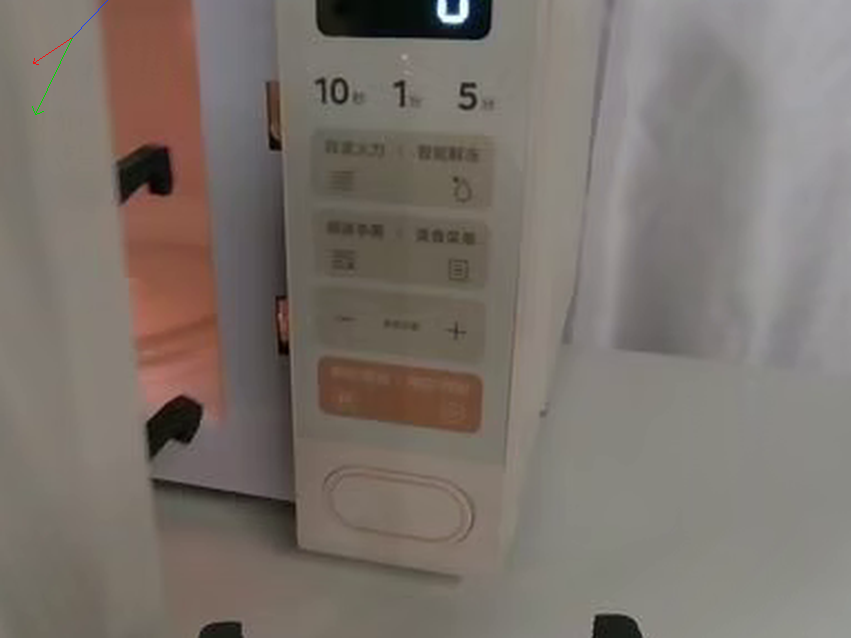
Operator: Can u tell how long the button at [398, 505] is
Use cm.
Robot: 5.7 cm
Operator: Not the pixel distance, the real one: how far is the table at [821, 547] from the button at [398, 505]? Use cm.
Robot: 19.0 cm
